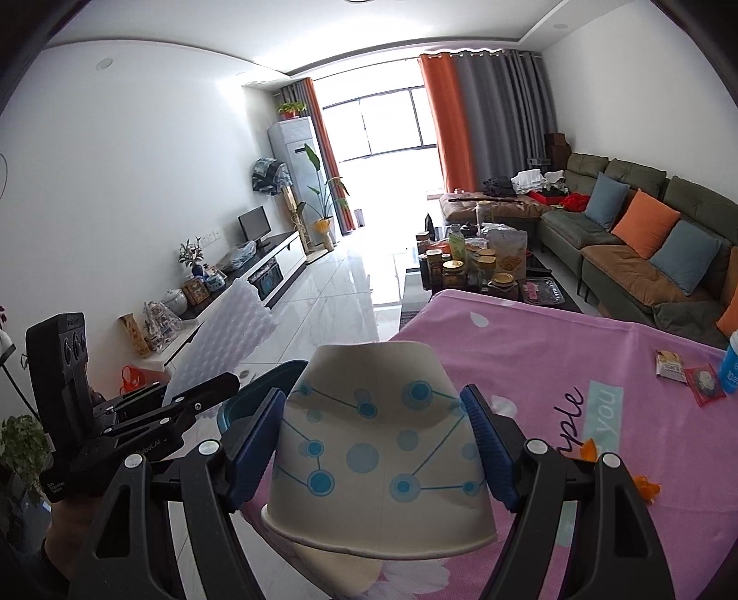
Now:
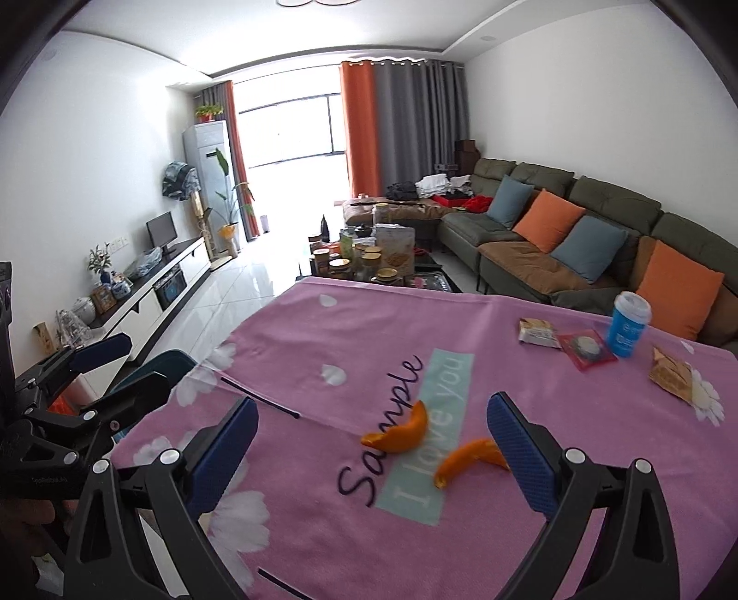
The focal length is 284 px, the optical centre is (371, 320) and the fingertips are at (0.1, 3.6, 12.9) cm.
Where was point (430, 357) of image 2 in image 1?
[588, 390]
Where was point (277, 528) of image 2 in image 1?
[458, 569]
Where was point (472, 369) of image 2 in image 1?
[623, 404]
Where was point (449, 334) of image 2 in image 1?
[600, 365]
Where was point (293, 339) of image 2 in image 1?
[455, 364]
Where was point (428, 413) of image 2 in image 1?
[596, 450]
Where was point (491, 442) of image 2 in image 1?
[643, 478]
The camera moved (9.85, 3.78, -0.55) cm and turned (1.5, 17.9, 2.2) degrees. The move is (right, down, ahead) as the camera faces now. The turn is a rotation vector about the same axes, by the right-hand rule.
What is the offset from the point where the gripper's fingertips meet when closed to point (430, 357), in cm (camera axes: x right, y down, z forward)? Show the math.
Same point in image 1: (588, 390)
Lens distortion: too large to triangulate
Depth by eye ≈ 32.1 cm
Right of the camera ≈ 6.8 cm
Down from the camera ≈ 4.4 cm
Offset = (right, down, depth) − fingertips = (6.8, 4.4, 32.1) − (0.1, 3.6, 12.9) = (6.7, 0.8, 19.2) cm
Between the fingers? no
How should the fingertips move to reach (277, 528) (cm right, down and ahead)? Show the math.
Same point in image 1: (458, 569)
Lens distortion: too large to triangulate
Depth by eye ≈ 16.4 cm
Right of the camera ≈ -7.1 cm
Down from the camera ≈ 15.8 cm
Offset = (right, down, depth) − fingertips = (-7.1, 15.8, 16.4) − (0.1, 3.6, 12.9) = (-7.2, 12.2, 3.5) cm
Between the fingers? no
